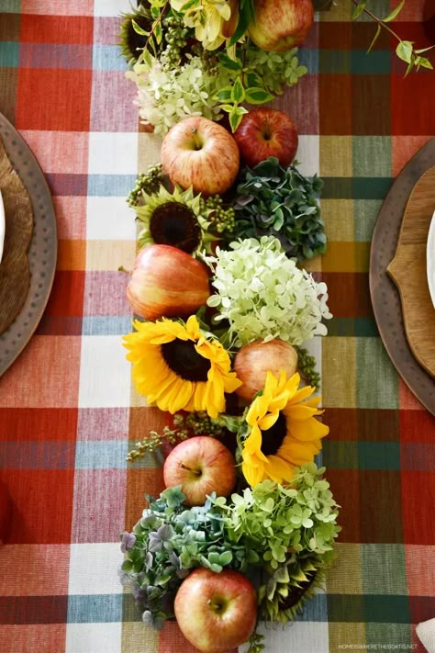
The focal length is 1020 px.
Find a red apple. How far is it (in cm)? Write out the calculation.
Position in the image: (167, 283)
Opposite edges: (128, 284), (207, 282)
Size in the image = √((207 − 128)² + (284 − 282)²) = 79 px
True size ≈ 7.7 cm
Depth = focal length × true size ÷ size in the image = 1020 × 7.7 ÷ 79 = 99.4 cm
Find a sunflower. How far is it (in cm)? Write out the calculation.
Position in the image: (180, 366)
Opposite edges: (129, 333), (224, 396)
Size in the image = √((224 − 129)² + (396 − 333)²) = 114 px
True size ≈ 10.9 cm
Depth = focal length × true size ÷ size in the image = 1020 × 10.9 ÷ 114 = 97.5 cm
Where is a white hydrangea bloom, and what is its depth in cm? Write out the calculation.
Position in the image: (266, 294)
Opposite edges: (208, 256), (326, 332)
Size in the image = √((326 − 208)² + (332 − 256)²) = 140 px
True size ≈ 13.2 cm
Depth = focal length × true size ÷ size in the image = 1020 × 13.2 ÷ 140 = 96.2 cm
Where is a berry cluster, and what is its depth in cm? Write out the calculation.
Position in the image: (156, 442)
Opposite edges: (127, 455), (185, 429)
Size in the image = √((185 − 127)² + (455 − 429)²) = 64 px
True size ≈ 6.5 cm
Depth = focal length × true size ÷ size in the image = 1020 × 6.5 ÷ 64 = 103.6 cm
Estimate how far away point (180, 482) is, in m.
0.995
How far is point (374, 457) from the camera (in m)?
1.052
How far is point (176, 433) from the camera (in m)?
1.037
